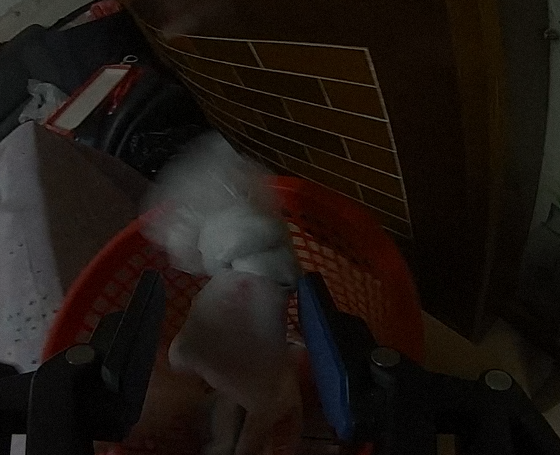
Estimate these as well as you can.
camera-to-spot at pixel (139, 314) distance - 10 cm
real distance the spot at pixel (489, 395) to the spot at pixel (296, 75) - 50 cm
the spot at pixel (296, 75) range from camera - 51 cm
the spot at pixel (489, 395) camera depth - 7 cm
